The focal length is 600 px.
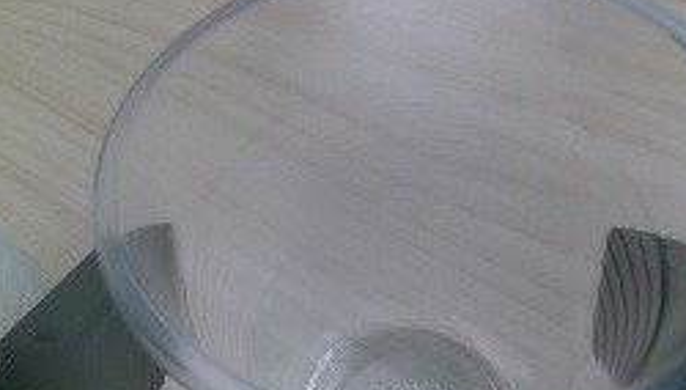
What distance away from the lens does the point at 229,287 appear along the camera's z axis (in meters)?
0.126

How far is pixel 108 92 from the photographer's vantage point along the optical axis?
0.734 ft

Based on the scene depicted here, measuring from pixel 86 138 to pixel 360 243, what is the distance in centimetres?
11.4

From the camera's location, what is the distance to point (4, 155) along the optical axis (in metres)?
0.206

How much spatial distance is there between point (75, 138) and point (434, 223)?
0.133m

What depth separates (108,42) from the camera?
245 millimetres

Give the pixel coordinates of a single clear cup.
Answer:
(440, 171)

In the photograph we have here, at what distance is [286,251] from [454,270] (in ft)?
0.135

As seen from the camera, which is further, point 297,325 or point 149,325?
point 297,325

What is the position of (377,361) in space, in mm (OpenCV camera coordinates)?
(8, 38, 134)

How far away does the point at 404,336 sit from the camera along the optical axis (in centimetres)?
13.8

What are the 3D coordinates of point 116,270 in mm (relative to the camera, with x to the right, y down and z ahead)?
(-30, 10, 78)

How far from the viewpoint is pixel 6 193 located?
0.193 metres

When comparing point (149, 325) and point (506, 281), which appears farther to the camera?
point (506, 281)

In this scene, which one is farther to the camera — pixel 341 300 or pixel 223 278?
pixel 341 300

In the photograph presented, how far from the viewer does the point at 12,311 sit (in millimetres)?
115

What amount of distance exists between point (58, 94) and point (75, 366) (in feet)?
0.611

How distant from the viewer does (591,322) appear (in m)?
0.118
